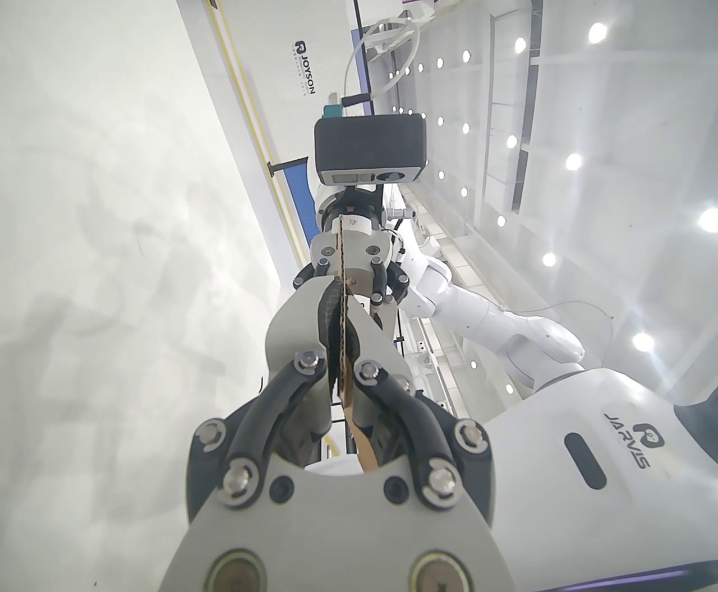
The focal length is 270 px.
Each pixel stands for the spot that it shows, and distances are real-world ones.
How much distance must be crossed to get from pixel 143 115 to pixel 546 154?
5.20 meters

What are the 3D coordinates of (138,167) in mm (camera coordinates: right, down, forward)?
(-210, -138, 265)

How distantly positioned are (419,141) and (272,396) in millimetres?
151

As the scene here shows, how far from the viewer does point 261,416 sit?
0.237 feet

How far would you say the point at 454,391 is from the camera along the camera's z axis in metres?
5.50

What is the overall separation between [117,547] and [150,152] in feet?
1.19

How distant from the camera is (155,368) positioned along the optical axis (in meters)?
0.24

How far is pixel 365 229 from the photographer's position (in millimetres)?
238

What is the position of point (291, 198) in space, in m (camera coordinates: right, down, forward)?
(-0.578, -1.165, 3.025)

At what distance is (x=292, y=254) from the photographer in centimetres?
326.5

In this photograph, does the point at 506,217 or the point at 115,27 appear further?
the point at 506,217

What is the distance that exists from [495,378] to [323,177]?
5817mm

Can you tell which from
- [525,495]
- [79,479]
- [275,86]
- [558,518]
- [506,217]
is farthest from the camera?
[506,217]

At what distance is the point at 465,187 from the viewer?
18.599 ft

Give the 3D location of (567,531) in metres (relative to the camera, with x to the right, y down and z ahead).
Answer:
(0.265, 0.271, 0.285)

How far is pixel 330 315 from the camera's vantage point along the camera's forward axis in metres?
0.12

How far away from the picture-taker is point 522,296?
4.79 meters

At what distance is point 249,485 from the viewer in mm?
56

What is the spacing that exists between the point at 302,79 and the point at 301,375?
300.5 centimetres

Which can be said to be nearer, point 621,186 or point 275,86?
point 275,86

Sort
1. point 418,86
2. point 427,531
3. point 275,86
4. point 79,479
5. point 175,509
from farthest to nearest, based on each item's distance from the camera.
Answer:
point 418,86 > point 275,86 > point 175,509 > point 79,479 > point 427,531

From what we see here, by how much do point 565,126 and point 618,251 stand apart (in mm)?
1837

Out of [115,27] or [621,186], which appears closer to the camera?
[115,27]
